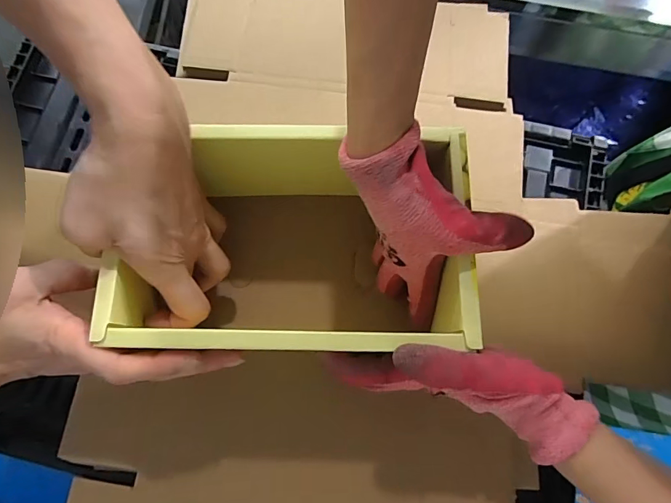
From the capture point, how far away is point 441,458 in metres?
0.319

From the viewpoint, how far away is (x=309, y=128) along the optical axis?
10.46 inches

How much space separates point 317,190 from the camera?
1.200 feet

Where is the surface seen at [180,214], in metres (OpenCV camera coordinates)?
(-0.095, -0.022, 0.250)

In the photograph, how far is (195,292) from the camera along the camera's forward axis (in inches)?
10.46

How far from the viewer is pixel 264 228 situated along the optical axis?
0.363 meters

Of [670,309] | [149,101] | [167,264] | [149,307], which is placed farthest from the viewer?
[670,309]

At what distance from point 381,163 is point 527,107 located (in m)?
0.986

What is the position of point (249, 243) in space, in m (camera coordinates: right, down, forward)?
(-0.075, -0.007, 0.359)

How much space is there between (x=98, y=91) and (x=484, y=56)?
352 millimetres

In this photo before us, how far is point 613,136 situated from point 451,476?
0.989 metres

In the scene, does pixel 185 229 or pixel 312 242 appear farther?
pixel 312 242

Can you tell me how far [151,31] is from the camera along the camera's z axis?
1285 mm

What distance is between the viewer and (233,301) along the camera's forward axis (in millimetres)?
346

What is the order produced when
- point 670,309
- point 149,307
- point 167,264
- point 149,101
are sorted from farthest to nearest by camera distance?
1. point 670,309
2. point 149,307
3. point 167,264
4. point 149,101

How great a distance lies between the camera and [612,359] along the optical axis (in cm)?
33.5

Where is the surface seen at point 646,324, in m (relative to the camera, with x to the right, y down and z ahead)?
(0.260, 0.061, 0.342)

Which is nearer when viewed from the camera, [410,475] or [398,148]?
[398,148]

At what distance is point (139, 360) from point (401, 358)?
5.89 inches

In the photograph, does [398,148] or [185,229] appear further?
[185,229]

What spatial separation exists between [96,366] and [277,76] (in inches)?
11.70

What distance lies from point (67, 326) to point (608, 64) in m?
0.738

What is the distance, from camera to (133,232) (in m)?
0.233
